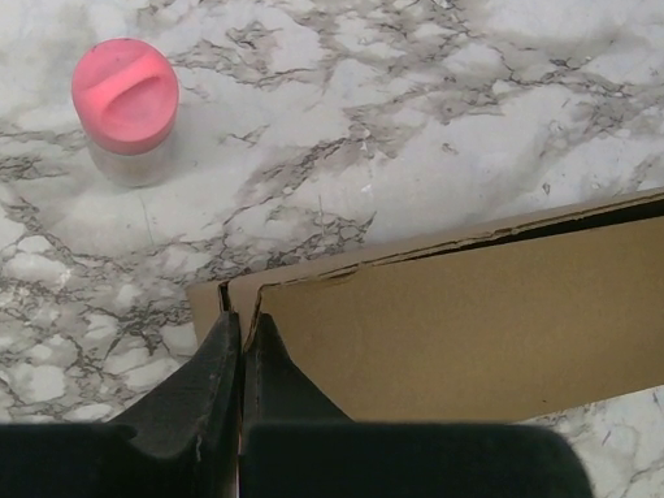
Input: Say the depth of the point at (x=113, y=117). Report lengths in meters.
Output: It's roughly 0.211 m from the lens.
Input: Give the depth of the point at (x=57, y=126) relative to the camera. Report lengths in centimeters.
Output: About 31.9 cm.
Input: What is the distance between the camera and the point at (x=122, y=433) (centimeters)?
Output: 3.7 cm.
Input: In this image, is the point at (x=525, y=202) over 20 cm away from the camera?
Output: Yes.
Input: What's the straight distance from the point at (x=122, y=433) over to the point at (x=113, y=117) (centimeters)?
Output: Straight line: 19.8 cm.
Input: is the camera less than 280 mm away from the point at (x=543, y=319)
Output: Yes.
